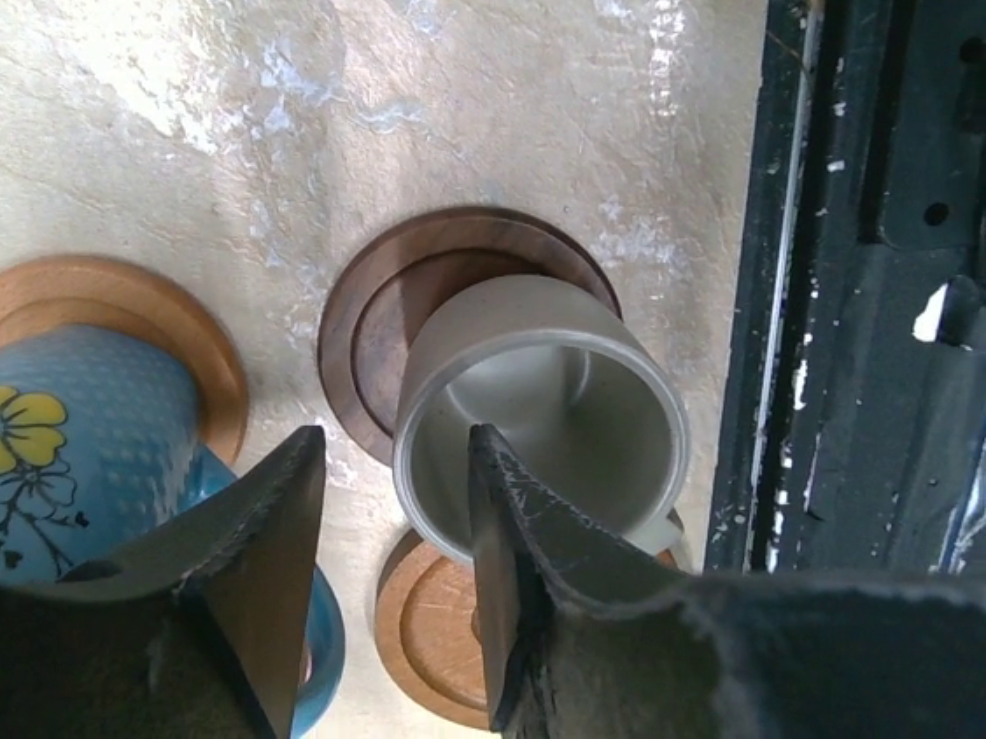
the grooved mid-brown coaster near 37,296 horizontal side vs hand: left
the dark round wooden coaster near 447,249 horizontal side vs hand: right
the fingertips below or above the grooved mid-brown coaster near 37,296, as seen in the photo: below
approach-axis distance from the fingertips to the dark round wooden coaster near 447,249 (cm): 5.9
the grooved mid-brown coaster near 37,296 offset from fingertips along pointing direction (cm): 5.4
